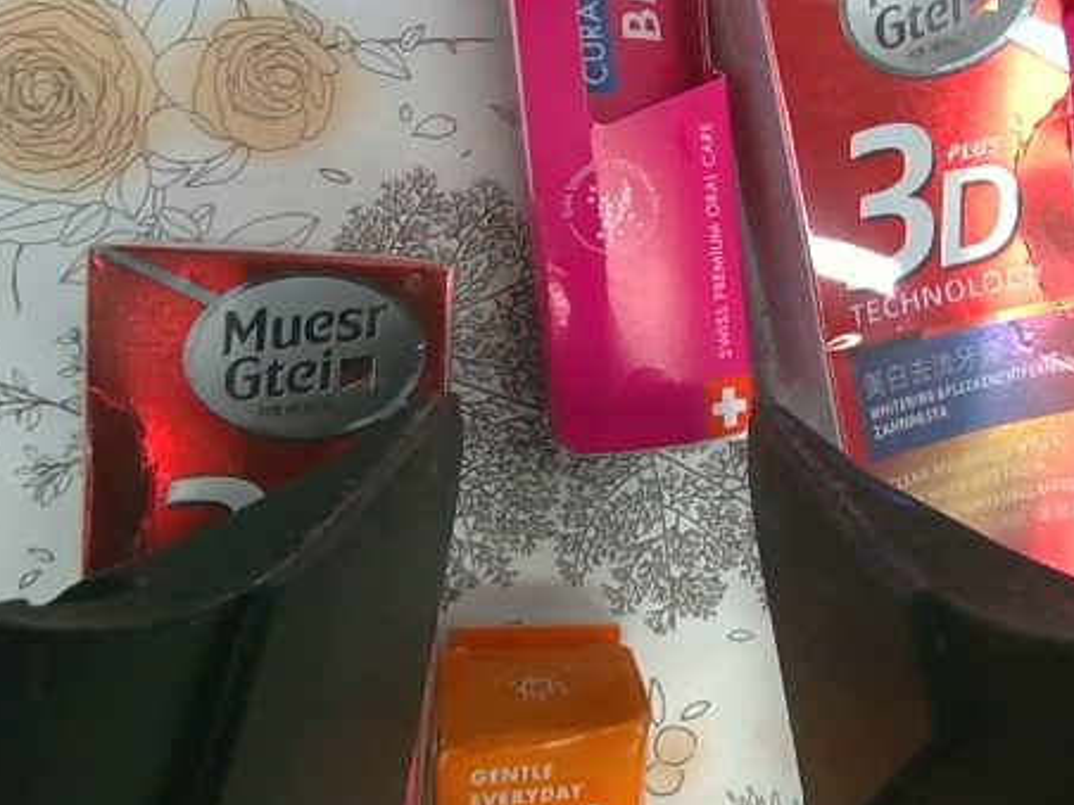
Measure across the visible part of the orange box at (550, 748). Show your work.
Actual size ≈ 3.7 cm
Edges: (438, 748), (647, 748)
Size in the image = 647 - 438 = 209 px
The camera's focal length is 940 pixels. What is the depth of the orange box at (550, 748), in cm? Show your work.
Distance = focal length × actual size / size in the image = 940 × 3.7 / 209 = 16.6 cm
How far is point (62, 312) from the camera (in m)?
0.181
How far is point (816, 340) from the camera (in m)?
0.163
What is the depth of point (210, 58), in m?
0.181
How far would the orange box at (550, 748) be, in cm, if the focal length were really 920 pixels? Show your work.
Distance = focal length × actual size / size in the image = 920 × 3.7 / 209 = 16.3 cm
